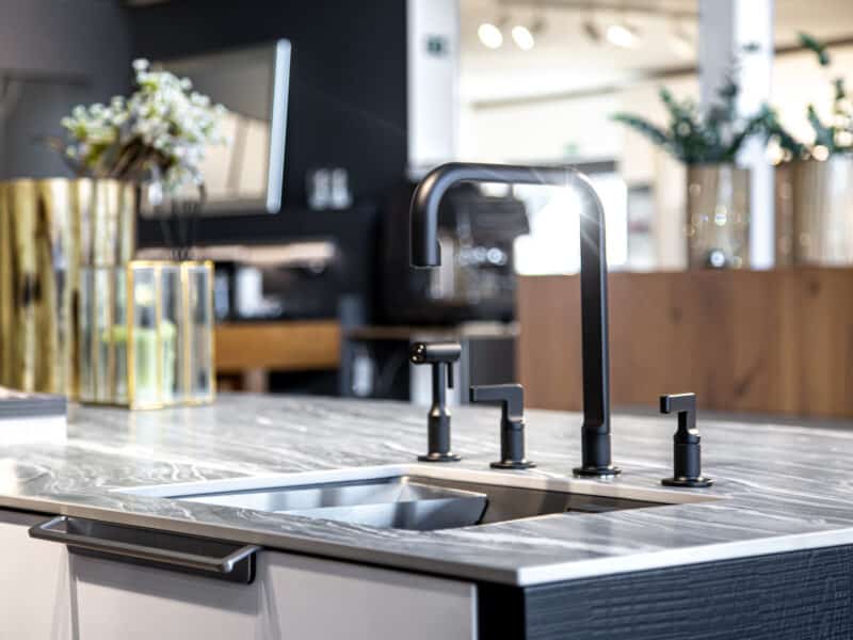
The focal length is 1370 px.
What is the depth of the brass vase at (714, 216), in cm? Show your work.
Edges: (717, 164), (717, 268)
Actual size: about 26.1 cm
Size in pixels = 268 - 164 = 104 px
Distance = focal length * actual size / size in pixels = 1370 * 26.1 / 104 = 343.8 cm
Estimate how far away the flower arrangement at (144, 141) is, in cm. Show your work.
Edges: (60, 121), (204, 185)
Actual size: about 28.9 cm
Size in pixels = sqrt((204 - 60)^2 + (185 - 121)^2) = 158 px
Distance = focal length * actual size / size in pixels = 1370 * 28.9 / 158 = 250.6 cm
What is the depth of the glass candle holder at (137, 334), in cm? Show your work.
Edges: (145, 260), (145, 409)
Actual size: about 25.9 cm
Size in pixels = 409 - 260 = 149 px
Distance = focal length * actual size / size in pixels = 1370 * 25.9 / 149 = 238.1 cm
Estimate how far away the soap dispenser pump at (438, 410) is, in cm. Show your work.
Edges: (436, 343), (436, 462)
Actual size: about 13.2 cm
Size in pixels = 462 - 343 = 119 px
Distance = focal length * actual size / size in pixels = 1370 * 13.2 / 119 = 152.0 cm
